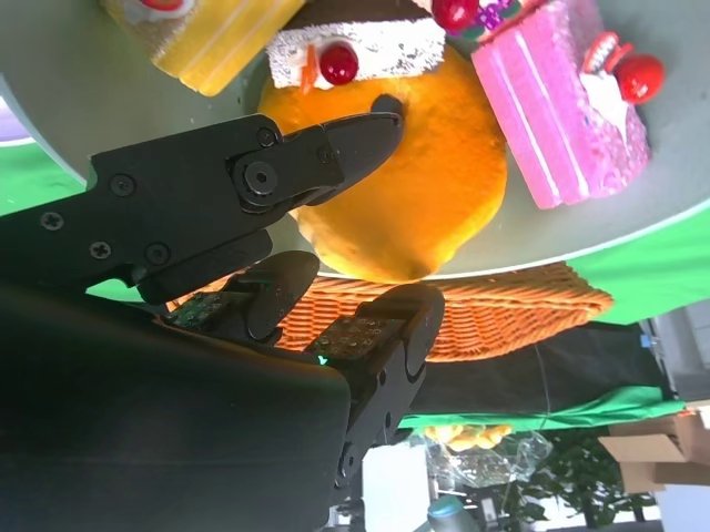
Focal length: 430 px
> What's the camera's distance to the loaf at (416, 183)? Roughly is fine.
That's 17 cm.
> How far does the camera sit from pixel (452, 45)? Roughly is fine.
Approximately 16 cm.
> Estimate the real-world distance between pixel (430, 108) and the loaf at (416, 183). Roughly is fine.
~3 cm
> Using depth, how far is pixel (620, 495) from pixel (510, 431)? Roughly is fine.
Roughly 377 cm in a straight line.
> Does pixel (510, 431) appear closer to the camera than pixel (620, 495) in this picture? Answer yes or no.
yes
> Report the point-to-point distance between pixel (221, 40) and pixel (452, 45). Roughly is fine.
It comes to 9 cm.
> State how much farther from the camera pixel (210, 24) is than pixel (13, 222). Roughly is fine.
5 cm farther.
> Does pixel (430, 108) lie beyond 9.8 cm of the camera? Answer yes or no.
yes
